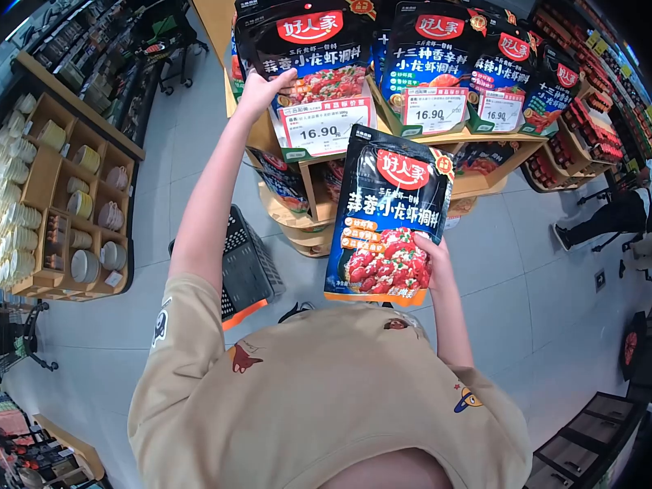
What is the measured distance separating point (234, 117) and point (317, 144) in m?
0.153

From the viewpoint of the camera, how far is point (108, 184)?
146.7cm

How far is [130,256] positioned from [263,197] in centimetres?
150.2

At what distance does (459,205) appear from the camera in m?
1.080

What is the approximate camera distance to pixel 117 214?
146.3 centimetres

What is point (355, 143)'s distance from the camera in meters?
0.337

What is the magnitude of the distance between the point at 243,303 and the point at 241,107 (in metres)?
1.294

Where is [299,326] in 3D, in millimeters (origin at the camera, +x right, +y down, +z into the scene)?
(-43, 137, 400)

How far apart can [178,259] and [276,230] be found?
1.346 meters

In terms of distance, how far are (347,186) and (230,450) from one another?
1.109 ft

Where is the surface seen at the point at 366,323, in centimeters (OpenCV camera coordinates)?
(7.0, 13.3, 40.8)

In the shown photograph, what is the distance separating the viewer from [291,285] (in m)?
1.462

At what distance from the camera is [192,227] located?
0.934 feet

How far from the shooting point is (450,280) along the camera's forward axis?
360 mm

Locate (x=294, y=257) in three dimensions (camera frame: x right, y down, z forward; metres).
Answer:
(-0.191, 0.079, 1.508)

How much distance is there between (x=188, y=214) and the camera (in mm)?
287

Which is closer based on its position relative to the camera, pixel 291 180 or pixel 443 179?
pixel 443 179

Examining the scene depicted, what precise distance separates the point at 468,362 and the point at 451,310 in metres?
0.109

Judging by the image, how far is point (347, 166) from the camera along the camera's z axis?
0.344 meters
